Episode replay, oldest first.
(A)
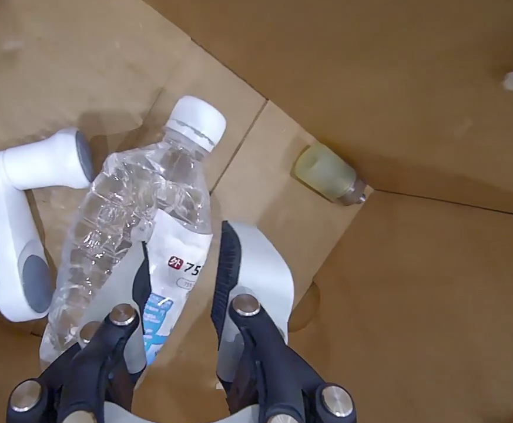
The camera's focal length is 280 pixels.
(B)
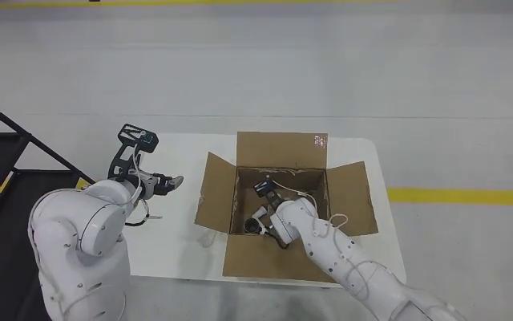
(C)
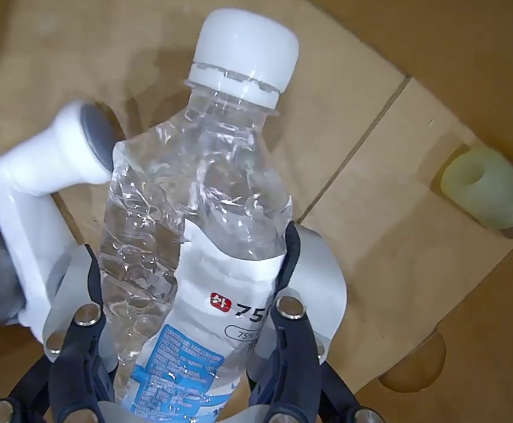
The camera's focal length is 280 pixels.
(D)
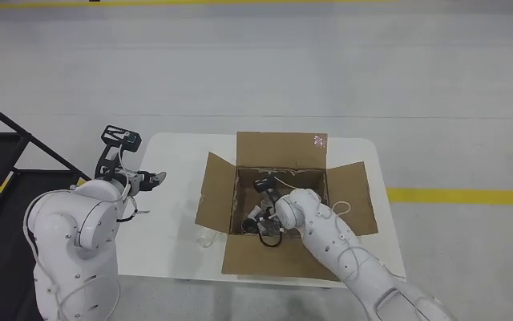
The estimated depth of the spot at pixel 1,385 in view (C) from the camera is 105mm.
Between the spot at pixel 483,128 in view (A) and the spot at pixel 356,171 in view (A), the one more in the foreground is the spot at pixel 483,128 in view (A).
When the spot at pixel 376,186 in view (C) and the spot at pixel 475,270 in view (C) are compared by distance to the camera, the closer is the spot at pixel 376,186 in view (C).
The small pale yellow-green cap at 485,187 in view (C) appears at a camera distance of 142mm.
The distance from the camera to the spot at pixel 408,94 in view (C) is 140mm.
